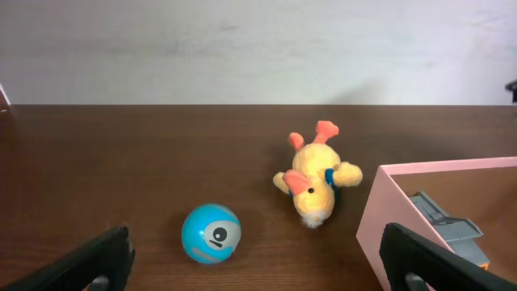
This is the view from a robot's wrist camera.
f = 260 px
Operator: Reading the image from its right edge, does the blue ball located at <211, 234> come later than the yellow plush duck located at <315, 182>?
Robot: yes
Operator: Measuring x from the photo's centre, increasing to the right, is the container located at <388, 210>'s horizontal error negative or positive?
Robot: positive
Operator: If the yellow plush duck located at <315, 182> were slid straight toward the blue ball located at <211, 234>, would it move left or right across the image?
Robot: left
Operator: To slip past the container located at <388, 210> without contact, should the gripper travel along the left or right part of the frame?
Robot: left
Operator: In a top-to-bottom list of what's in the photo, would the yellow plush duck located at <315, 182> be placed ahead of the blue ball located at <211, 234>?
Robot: yes
